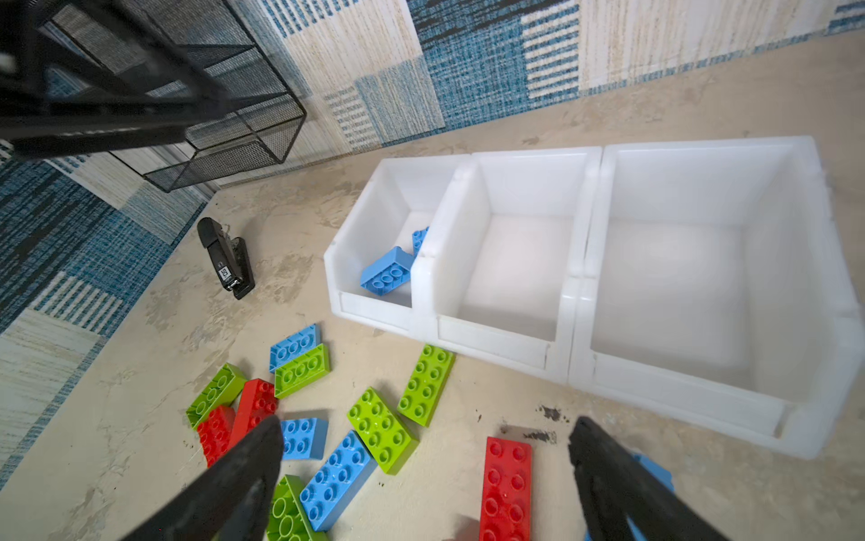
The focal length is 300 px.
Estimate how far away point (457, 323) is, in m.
0.256
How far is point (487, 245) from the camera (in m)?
0.341
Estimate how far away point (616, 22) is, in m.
0.382
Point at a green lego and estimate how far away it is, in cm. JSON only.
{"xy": [389, 438], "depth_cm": 25.4}
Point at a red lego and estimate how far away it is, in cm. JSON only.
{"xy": [506, 508], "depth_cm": 20.2}
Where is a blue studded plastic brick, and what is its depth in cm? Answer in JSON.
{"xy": [343, 474], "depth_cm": 25.0}
